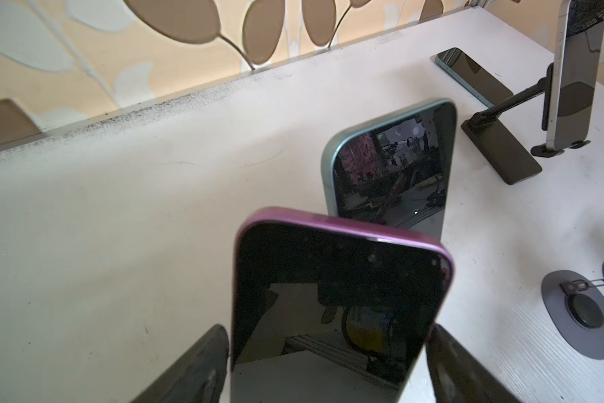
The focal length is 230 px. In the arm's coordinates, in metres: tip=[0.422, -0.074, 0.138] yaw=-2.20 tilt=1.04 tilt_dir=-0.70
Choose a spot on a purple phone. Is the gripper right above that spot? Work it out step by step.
Purple phone: pixel (338, 304)
Going straight down, the gripper lands at: (329, 335)
Gap right in the image ≈ 0.000 m
Gap up in the image ≈ 0.007 m
Image right, in the arm's axes = (cos(yaw), sin(yaw)) = (cos(-2.20), sin(-2.20)) = (-0.589, -0.808)
Image up, in the arm's axes = (-sin(yaw), cos(yaw)) = (0.808, -0.589)
Move = gap right * image right + gap up * image up = 0.000 * (-0.589, -0.808) + 0.007 * (0.808, -0.589) = (0.006, -0.004) m
Goal = tip + move = (0.422, -0.074) + (0.006, -0.004) = (0.428, -0.078) m
Length of the move = sqrt(0.006^2 + (-0.004)^2) = 0.007 m
Lined up (within 0.02 m)? 0.007 < 0.02, so yes
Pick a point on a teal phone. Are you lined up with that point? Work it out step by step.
Teal phone: pixel (392, 168)
Going straight down, the gripper lands at: (329, 335)
Gap right in the image ≈ 0.022 m
Gap up in the image ≈ 0.055 m
Image right, in the arm's axes = (cos(yaw), sin(yaw)) = (cos(-2.20), sin(-2.20)) = (-0.589, -0.808)
Image up, in the arm's axes = (-sin(yaw), cos(yaw)) = (0.808, -0.589)
Move = gap right * image right + gap up * image up = 0.022 * (-0.589, -0.808) + 0.055 * (0.808, -0.589) = (0.031, -0.050) m
Goal = tip + move = (0.422, -0.074) + (0.031, -0.050) = (0.453, -0.124) m
Length of the move = sqrt(0.031^2 + (-0.050)^2) = 0.059 m
Lined up (within 0.02 m)? 0.059 >= 0.02, so no
